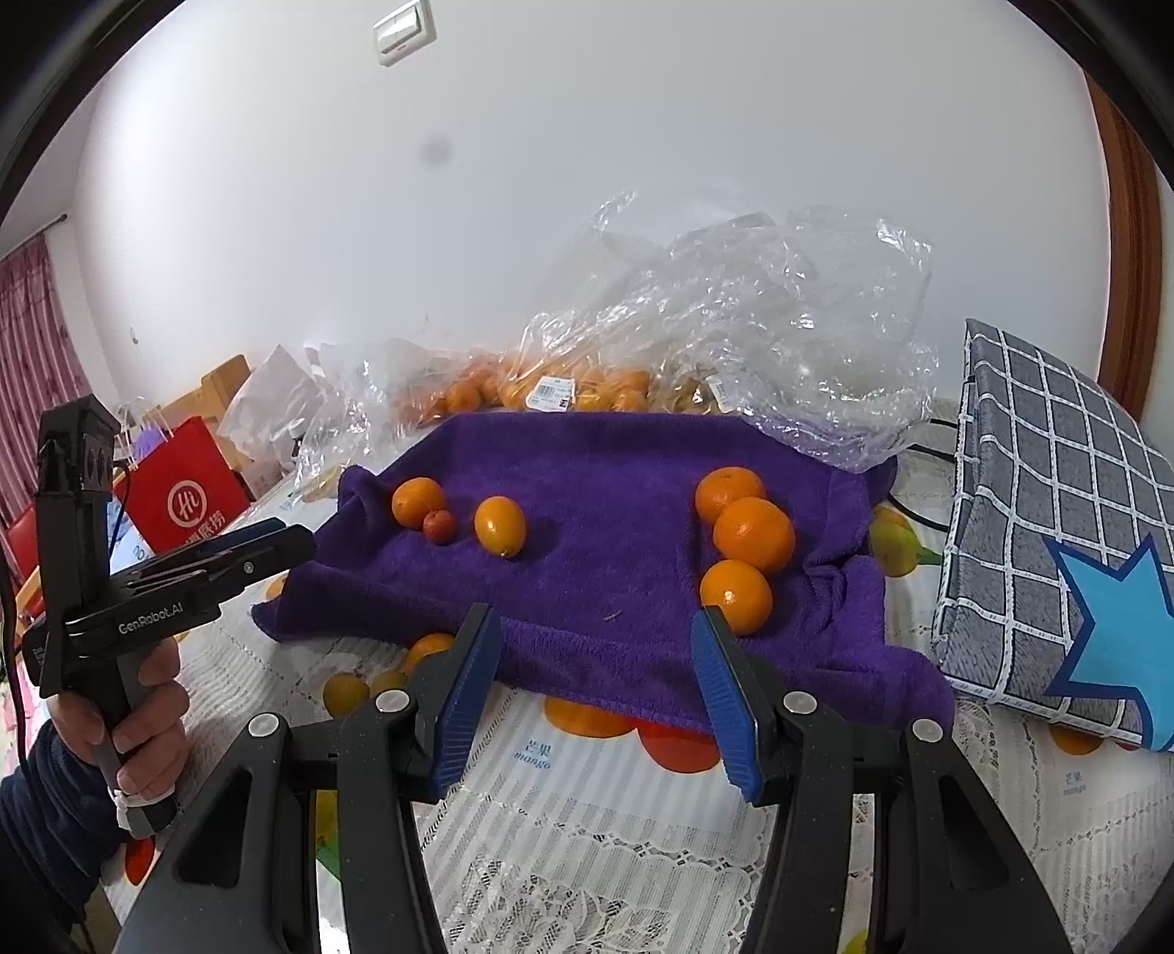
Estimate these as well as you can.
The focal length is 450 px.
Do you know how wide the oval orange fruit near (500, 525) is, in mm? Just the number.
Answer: 33
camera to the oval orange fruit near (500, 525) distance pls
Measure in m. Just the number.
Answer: 0.262
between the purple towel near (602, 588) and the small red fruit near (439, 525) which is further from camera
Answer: small red fruit
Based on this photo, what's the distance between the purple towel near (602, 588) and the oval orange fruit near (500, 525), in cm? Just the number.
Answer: 7.2
